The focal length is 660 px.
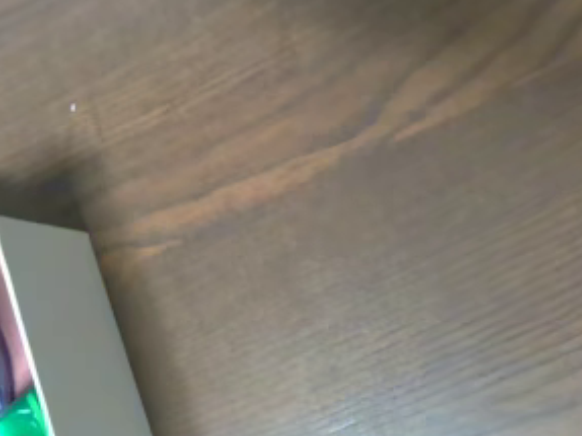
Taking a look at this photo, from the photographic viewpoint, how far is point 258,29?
41.1 centimetres

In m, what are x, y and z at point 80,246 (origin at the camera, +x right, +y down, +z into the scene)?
(-0.129, 0.017, 0.404)

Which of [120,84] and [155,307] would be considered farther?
[120,84]

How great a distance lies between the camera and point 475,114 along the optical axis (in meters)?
0.369

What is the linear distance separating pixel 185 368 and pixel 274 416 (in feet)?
0.197

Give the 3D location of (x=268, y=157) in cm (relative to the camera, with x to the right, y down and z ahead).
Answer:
(-1.4, -3.7, 39.8)

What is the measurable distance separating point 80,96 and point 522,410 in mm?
331

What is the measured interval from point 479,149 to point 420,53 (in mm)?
67

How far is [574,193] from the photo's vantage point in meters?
0.351

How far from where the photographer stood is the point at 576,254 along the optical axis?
1.138ft

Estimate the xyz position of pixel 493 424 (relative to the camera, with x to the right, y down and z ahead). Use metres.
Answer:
(0.104, 0.106, 0.348)

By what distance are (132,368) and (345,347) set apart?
0.427 ft

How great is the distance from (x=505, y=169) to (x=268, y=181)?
136mm

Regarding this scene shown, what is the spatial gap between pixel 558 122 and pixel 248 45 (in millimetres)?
191

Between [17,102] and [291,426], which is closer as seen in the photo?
[291,426]

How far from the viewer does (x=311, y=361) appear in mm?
376

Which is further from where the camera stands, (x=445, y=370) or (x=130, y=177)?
(x=130, y=177)

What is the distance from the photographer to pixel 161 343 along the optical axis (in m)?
0.400

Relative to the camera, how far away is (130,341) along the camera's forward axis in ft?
1.331

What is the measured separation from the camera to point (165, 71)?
42.4 cm

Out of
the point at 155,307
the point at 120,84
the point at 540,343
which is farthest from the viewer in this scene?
the point at 120,84

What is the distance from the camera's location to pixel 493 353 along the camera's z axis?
1.154 ft

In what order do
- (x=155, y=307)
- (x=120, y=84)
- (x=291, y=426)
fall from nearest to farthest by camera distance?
(x=291, y=426)
(x=155, y=307)
(x=120, y=84)
